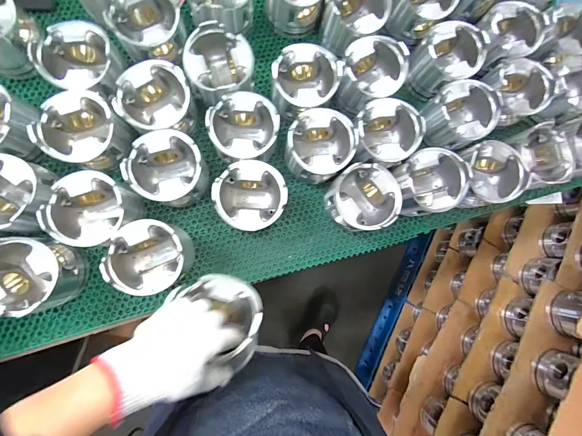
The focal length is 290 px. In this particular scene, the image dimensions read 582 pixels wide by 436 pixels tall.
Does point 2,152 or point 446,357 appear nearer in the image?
point 2,152

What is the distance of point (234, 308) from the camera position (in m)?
0.382

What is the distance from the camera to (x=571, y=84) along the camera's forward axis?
1.902 ft

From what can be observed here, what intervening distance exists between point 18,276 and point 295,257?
1.450ft

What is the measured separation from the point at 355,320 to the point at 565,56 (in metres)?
1.019

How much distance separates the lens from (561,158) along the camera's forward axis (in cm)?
53.4

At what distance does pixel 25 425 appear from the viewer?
0.707 feet

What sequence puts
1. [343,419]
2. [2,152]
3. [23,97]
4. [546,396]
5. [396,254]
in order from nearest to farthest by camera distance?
[343,419], [2,152], [23,97], [546,396], [396,254]

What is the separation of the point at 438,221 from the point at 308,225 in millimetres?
265

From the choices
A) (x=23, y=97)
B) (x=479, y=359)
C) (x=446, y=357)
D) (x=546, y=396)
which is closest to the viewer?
(x=23, y=97)

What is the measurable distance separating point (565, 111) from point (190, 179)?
710 millimetres

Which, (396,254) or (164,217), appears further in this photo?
(396,254)

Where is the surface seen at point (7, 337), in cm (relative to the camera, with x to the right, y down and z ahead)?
(-46.9, 19.8, 48.4)

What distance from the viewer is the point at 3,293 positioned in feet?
1.397

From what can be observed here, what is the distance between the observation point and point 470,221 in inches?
38.46

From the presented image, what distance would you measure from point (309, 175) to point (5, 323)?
0.561 m

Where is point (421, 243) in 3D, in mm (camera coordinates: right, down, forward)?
(534, 103, 1199)

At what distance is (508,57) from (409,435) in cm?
96.4

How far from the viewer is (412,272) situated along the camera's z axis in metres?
1.180

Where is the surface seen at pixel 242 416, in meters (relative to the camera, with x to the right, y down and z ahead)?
(-0.051, 0.206, 0.305)

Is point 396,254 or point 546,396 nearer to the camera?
point 546,396

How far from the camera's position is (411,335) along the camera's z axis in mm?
1006

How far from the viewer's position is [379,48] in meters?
0.513
